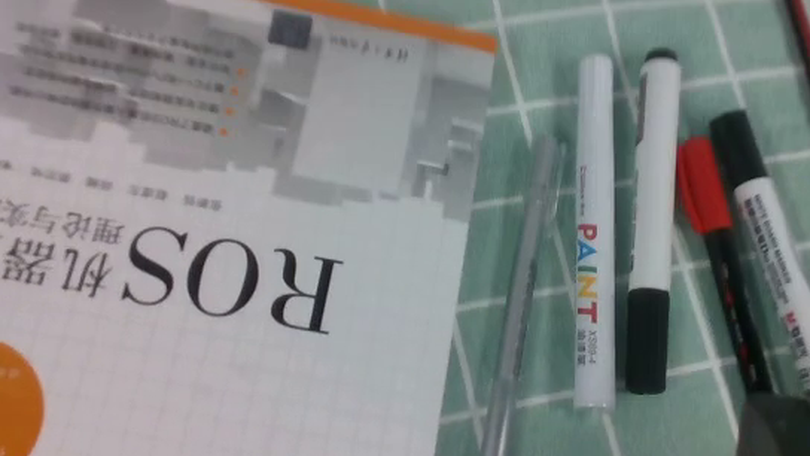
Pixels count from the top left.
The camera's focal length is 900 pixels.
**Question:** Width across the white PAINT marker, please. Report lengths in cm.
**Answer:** 1.4 centimetres

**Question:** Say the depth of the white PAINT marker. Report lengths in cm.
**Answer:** 33.8 centimetres

